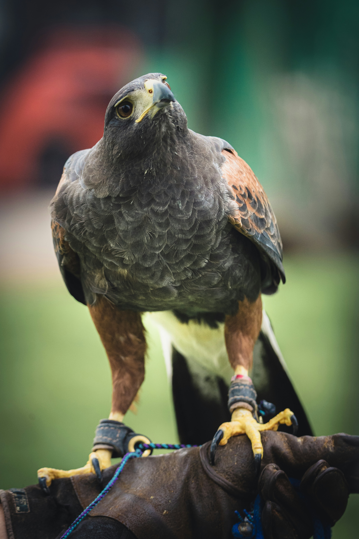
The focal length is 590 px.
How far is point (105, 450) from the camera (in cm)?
59.3
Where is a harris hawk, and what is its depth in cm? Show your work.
Position in the image: (174, 270)
Endpoints: (128, 85), (212, 457)
Size in the image = sqrt((212 - 128)^2 + (457 - 85)^2) = 381 px
Real size ≈ 36.0 cm
Depth = focal length * real size / size in the image = 590 * 36.0 / 381 = 55.7 cm
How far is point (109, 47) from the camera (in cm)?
65.3
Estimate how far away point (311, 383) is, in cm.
81.4
